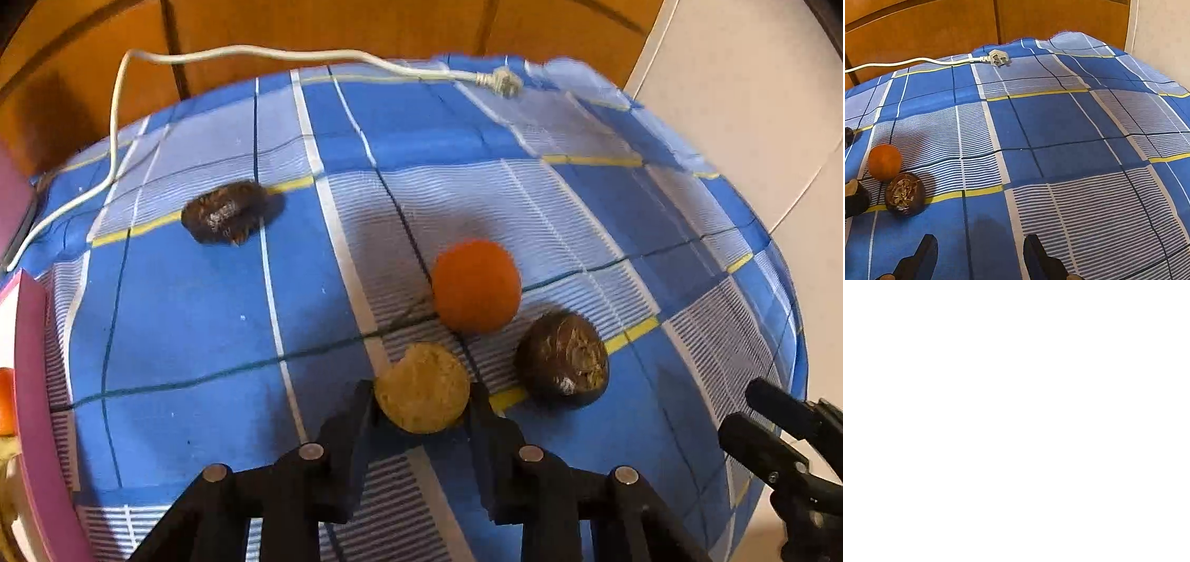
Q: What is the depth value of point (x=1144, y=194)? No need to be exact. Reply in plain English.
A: Looking through the camera, point (x=1144, y=194) is about 19 cm away.
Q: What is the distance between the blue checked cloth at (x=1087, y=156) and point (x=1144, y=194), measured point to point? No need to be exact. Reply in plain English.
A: Taking depth into account, the blue checked cloth at (x=1087, y=156) and point (x=1144, y=194) are 8 cm apart.
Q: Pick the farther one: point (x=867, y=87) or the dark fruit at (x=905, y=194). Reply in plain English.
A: Checking point (x=867, y=87) against the dark fruit at (x=905, y=194), the farther from the camera turns out to be point (x=867, y=87).
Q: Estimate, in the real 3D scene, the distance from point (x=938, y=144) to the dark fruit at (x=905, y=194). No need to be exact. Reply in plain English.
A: Measured in 3D, the distance from point (x=938, y=144) to the dark fruit at (x=905, y=194) is 9 cm.
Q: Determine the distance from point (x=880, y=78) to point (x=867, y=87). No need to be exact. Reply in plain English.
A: The 3D distance between point (x=880, y=78) and point (x=867, y=87) comes to 4 cm.
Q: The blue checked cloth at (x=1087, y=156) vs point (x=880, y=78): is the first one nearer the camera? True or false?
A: True.
